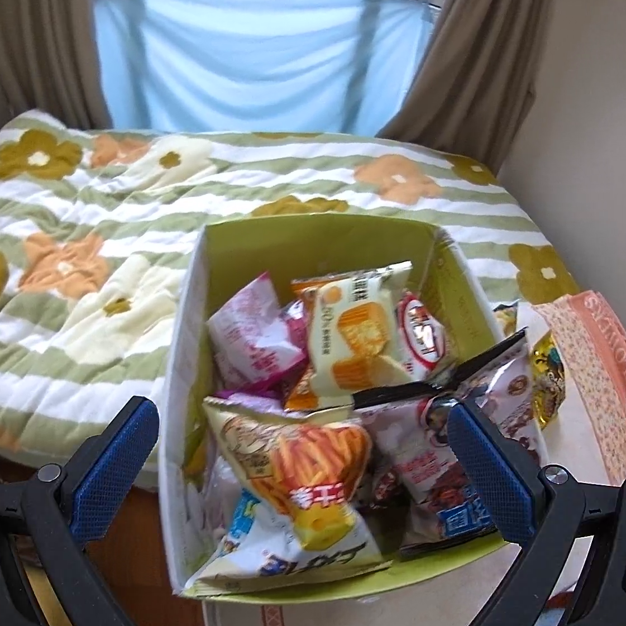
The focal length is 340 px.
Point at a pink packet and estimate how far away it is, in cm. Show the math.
Pixel: (251, 335)
Opposite edges: (231, 298), (272, 384)
Size in the image = √((272 − 231)² + (384 − 298)²) = 95 px
Actual size ≈ 9.0 cm
Distance from the camera = focal length × actual size / size in the image = 340 × 9.0 / 95 = 32.2 cm
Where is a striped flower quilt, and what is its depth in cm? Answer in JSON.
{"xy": [42, 273], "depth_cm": 63.8}
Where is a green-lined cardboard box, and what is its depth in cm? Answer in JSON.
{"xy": [463, 302], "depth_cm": 32.5}
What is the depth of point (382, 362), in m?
0.241
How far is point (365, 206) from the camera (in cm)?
96.5
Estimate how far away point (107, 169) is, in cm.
90.9
